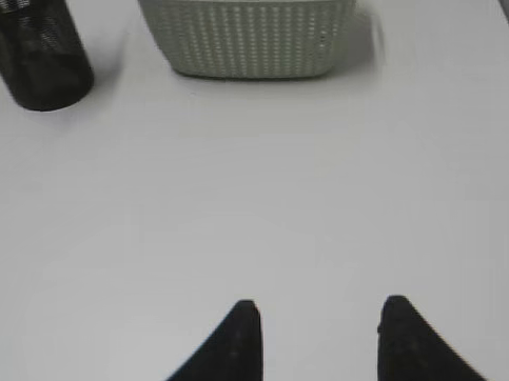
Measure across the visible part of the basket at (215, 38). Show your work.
Real size ≈ 17.3 cm
Opposite edges: (155, 38), (345, 38)
Apparent size = 345 - 155 = 190 px
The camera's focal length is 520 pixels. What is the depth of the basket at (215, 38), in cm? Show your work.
Depth = focal length * real size / apparent size = 520 * 17.3 / 190 = 47.3 cm
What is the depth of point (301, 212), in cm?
41.2
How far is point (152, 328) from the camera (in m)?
0.35
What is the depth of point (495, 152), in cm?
45.3
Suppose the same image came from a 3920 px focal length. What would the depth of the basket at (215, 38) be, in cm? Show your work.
Depth = focal length * real size / apparent size = 3920 * 17.3 / 190 = 356.9 cm
